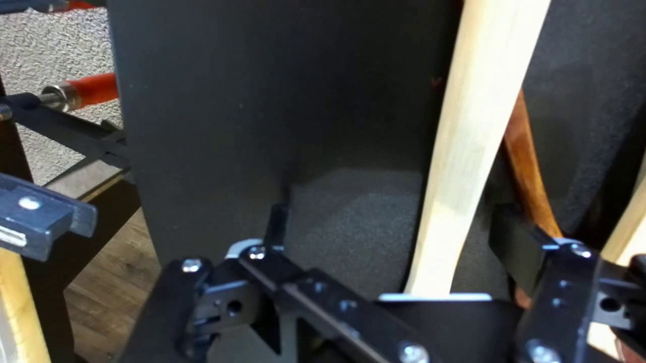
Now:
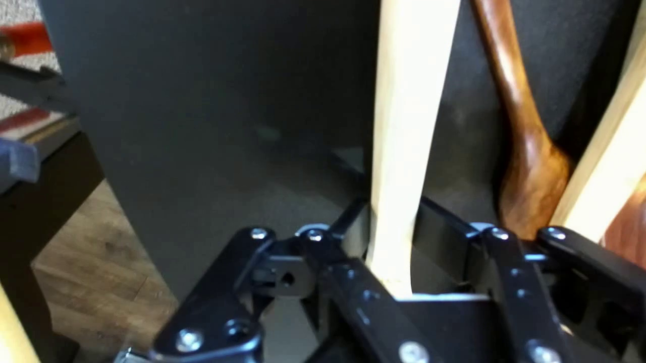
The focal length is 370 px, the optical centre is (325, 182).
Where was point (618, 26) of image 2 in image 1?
[633, 142]
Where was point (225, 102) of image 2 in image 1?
[264, 181]
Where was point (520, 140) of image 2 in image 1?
hidden
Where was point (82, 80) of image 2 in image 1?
[143, 155]
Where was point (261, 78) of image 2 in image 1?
[298, 164]
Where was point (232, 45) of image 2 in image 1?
[276, 136]
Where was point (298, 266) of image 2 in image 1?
on the gripper
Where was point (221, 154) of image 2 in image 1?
[255, 224]
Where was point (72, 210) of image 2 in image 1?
[108, 239]
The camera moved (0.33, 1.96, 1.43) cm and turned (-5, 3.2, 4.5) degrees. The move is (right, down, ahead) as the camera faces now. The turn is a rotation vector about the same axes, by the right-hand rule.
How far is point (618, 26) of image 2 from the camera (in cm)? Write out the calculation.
Match in image 1: (633, 142)
Lens distortion: small
Corrected for the turn = (633, 142) rotated by (5, -3.2, -4.5) degrees = (599, 89)
Disparity in y = 89 − 26 = 63 px
Pixels from centre = 89 − 182 = -93 px
Depth = (focal length × move down − pixels from centre × move ahead) / disparity = (370 × 1.96 − (-93) × 1.43) / 63 = (725.2 − (-132.99)) / 63 = 858.19 / 63 = 13.6 cm
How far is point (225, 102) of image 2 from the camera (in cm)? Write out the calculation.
Match in image 1: (264, 181)
Lens distortion: small
Corrected for the turn = (264, 181) rotated by (5, -3.2, -4.5) degrees = (241, 154)
Disparity in y = 154 − 102 = 52 px
Pixels from centre = 154 − 182 = -28 px
Depth = (focal length × move down − pixels from centre × move ahead) / disparity = (370 × 1.96 − (-28) × 1.43) / 52 = (725.2 − (-40.04)) / 52 = 765.24 / 52 = 14.7 cm
